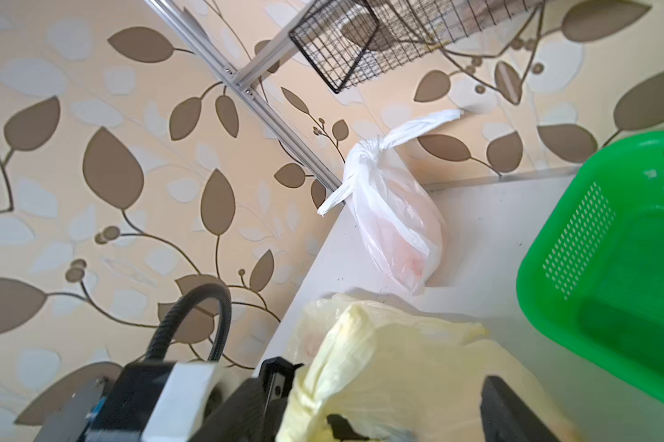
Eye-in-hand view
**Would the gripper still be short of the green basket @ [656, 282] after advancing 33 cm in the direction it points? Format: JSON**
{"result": false}

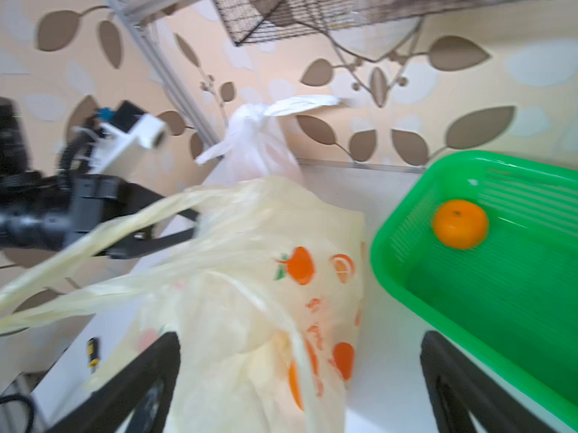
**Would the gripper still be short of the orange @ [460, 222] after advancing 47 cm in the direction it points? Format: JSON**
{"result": false}

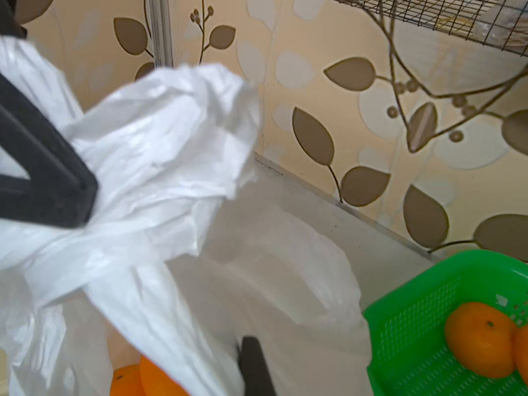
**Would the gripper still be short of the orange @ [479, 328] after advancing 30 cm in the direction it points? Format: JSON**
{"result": false}

